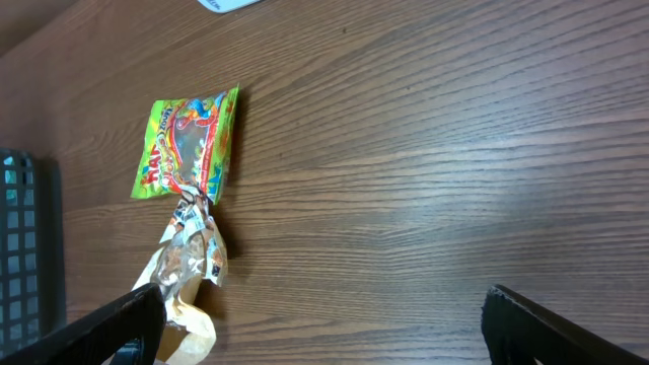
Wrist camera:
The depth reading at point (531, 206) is 265mm.
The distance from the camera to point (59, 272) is 604mm.
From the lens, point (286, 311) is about 373mm away.
